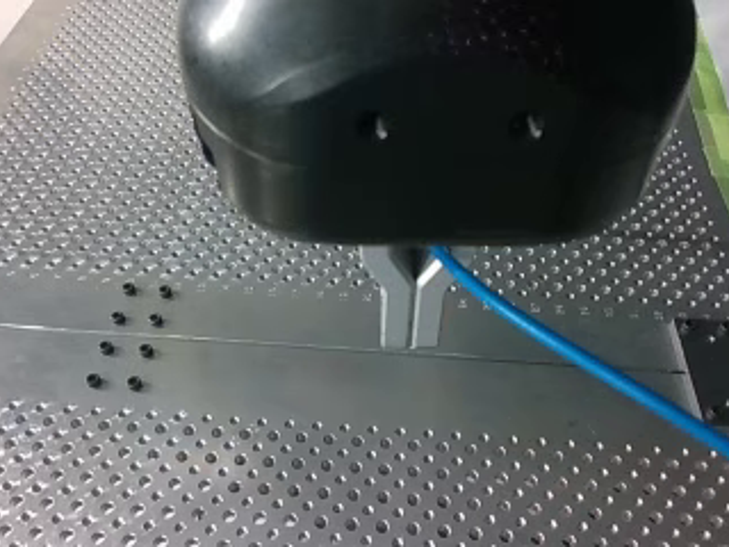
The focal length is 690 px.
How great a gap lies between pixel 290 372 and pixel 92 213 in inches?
10.17

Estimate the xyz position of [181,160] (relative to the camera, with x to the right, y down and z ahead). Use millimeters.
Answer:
(-182, -112, 689)

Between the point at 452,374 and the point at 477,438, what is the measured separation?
0.184 feet

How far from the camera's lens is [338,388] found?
51.5 cm

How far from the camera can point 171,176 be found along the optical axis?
673mm

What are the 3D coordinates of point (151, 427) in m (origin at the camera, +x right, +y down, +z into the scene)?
(-0.152, 0.109, 0.489)

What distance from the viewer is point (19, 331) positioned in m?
0.544

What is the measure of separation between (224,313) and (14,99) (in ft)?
1.279

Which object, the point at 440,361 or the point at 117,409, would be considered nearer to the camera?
the point at 117,409

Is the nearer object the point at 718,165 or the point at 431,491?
the point at 431,491

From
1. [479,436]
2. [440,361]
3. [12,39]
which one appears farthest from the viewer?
[12,39]

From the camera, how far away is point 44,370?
20.47 inches

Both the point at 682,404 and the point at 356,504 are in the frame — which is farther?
the point at 682,404

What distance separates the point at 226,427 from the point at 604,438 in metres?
0.270

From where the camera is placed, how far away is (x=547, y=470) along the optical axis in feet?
1.564

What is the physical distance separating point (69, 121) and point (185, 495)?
1.472 ft

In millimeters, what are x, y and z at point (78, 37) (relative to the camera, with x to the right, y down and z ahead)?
(-341, -281, 836)

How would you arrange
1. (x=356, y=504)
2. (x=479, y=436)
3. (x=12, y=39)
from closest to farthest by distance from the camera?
(x=356, y=504), (x=479, y=436), (x=12, y=39)

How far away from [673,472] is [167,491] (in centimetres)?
34.5

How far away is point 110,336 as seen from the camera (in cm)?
54.2

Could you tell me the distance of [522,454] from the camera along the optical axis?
0.483m

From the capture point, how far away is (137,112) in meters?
0.740

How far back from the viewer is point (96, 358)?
528mm
